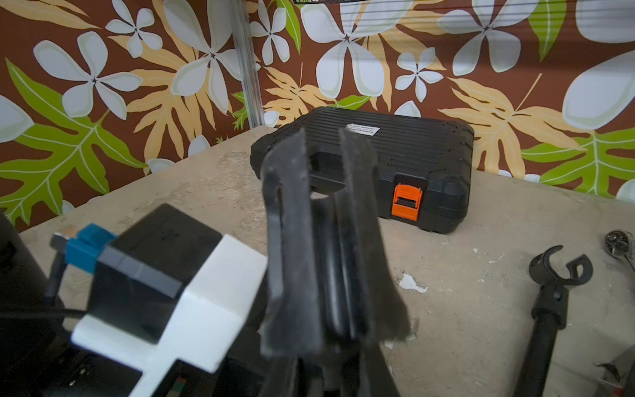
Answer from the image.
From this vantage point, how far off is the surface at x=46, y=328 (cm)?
Roughly 11.5 centimetres.

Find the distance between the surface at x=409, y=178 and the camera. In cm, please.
Roughly 32.6 centimetres.

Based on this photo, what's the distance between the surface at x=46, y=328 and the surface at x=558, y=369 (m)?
Roughly 0.358 metres.

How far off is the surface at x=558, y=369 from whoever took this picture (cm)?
Roughly 20.7 centimetres.

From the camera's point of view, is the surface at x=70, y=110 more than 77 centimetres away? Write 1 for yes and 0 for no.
0

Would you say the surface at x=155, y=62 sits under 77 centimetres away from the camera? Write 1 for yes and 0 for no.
1

